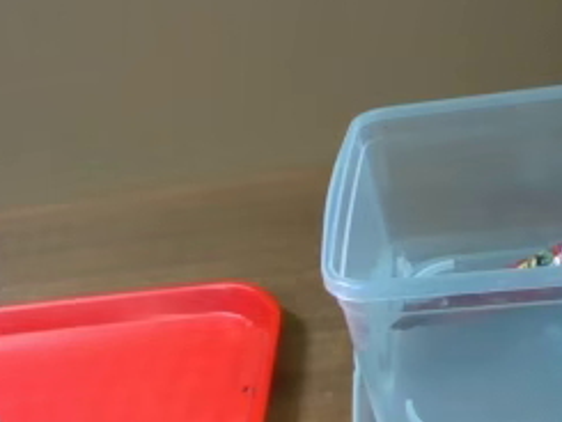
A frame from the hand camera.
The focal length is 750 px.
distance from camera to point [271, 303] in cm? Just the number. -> 44.3
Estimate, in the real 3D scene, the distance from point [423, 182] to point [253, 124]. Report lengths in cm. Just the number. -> 22.1
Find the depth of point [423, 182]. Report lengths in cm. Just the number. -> 44.6
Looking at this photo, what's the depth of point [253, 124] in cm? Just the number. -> 63.1
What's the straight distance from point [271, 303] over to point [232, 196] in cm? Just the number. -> 19.6
